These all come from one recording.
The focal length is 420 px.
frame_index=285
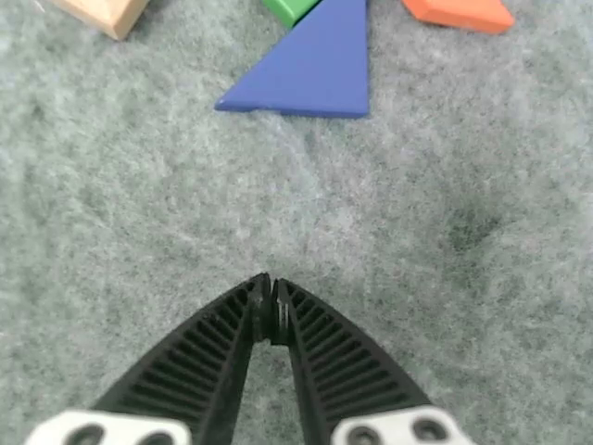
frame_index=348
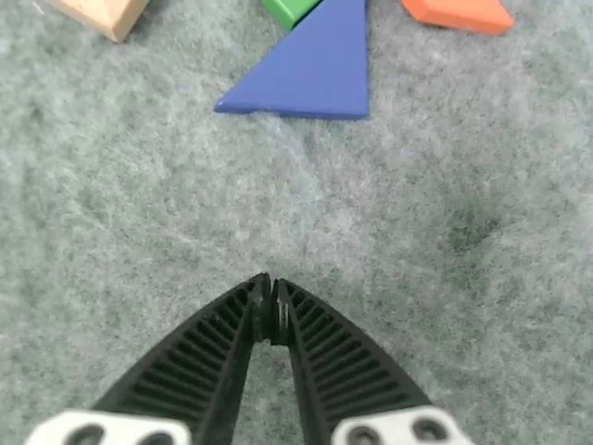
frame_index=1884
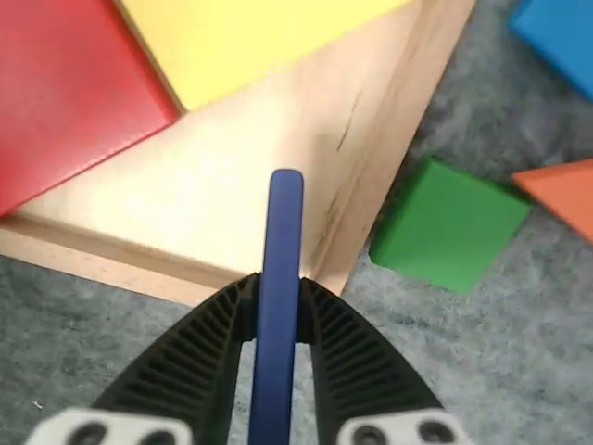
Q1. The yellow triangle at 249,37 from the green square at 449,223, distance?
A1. ~3.0in

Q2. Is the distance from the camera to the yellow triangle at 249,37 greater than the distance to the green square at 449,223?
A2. no

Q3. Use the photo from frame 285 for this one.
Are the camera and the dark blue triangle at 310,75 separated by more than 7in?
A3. no

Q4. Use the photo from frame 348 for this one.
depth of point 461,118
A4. ~5.9in

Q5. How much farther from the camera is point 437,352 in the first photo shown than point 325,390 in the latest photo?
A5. 2.3in

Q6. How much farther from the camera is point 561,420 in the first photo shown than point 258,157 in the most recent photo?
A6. 0.9in

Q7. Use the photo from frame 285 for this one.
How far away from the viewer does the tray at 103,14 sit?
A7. ~4.7in

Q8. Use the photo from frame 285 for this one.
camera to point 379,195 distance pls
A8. ~5.6in

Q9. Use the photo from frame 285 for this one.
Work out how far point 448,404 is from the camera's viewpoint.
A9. ~5.6in

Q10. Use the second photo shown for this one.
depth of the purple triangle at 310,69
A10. ~5.2in

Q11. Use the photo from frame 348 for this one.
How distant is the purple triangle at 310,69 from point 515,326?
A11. ~4.5in

